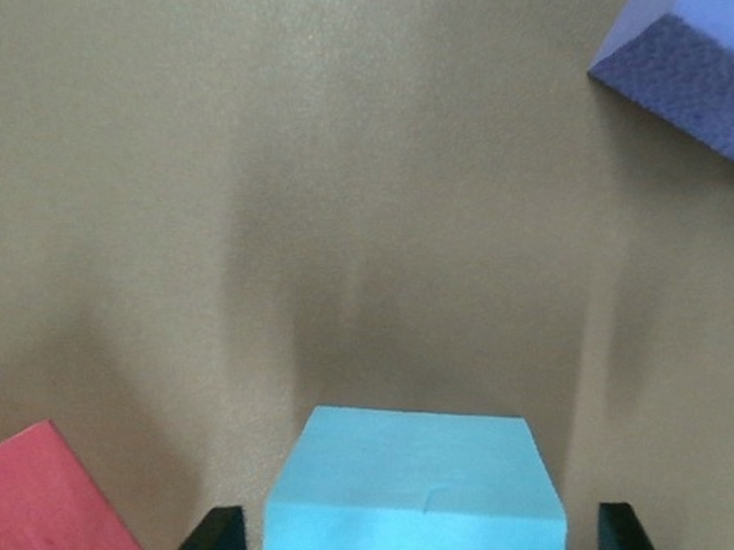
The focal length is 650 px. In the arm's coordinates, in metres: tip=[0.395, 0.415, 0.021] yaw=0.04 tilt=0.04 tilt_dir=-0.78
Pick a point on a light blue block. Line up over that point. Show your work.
Light blue block: pixel (414, 542)
Spot straight below the gripper: (422, 520)
Gap right in the picture ≈ 0.000 m
Gap up in the picture ≈ 0.018 m, ignoring height (the point only appears below the landing spot because of the viewpoint)
Picture right, in the arm's axes = (cos(yaw), sin(yaw)) = (cos(0.04), sin(0.04)) = (0.999, 0.040)
Picture up, in the arm's axes = (-sin(yaw), cos(yaw)) = (-0.040, 0.999)
Move = gap right × picture right + gap up × picture up = 0.000 × (0.999, 0.040) + 0.018 × (-0.040, 0.999) = (-0.001, 0.018) m
Target = tip + move = (0.395, 0.415) + (-0.001, 0.018) = (0.394, 0.433) m
Distance to move = √((-0.001)² + 0.018²) = 0.018 m
Lined up before moving (within 0.02 m)? 0.018 < 0.02, so yes
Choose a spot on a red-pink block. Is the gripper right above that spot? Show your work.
Red-pink block: pixel (26, 537)
Spot straight below the gripper: (422, 520)
Gap right in the picture ≈ -0.093 m
Gap up in the picture ≈ 0.003 m
Picture right, in the arm's axes = (cos(yaw), sin(yaw)) = (cos(0.04), sin(0.04)) = (0.999, 0.040)
Picture up, in the arm's axes = (-sin(yaw), cos(yaw)) = (-0.040, 0.999)
Move = gap right × picture right + gap up × picture up = -0.093 × (0.999, 0.040) + 0.003 × (-0.040, 0.999) = (-0.093, -0.001) m
Target = tip + move = (0.395, 0.415) + (-0.093, -0.001) = (0.302, 0.414) m
Distance to move = √((-0.093)² + (-0.001)²) = 0.093 m
Lined up (within 0.02 m)? 0.093 ≥ 0.02, so no
